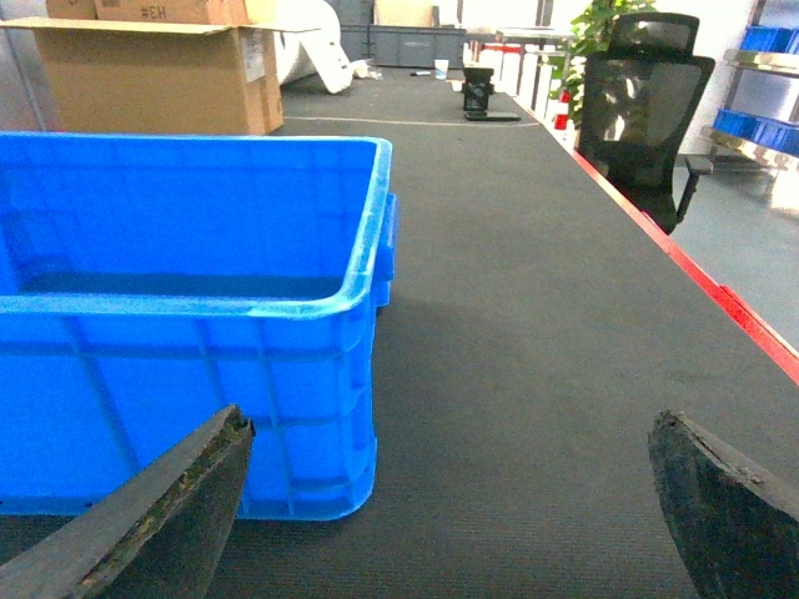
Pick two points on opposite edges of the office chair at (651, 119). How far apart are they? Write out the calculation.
Physical span ≈ 43.1 cm
Opposite edges: (583, 109), (688, 125)
Span in the image = √((688 − 583)² + (125 − 109)²) = 106 px
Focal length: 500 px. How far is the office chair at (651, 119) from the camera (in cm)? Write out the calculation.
Distance = focal length × physical span / span in the image = 500 × 43.1 / 106 = 203.3 cm
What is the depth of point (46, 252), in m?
0.56
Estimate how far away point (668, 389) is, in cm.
44.6
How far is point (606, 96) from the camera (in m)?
2.15
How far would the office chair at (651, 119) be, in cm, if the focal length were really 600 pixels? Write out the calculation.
Distance = focal length × physical span / span in the image = 600 × 43.1 / 106 = 244.0 cm
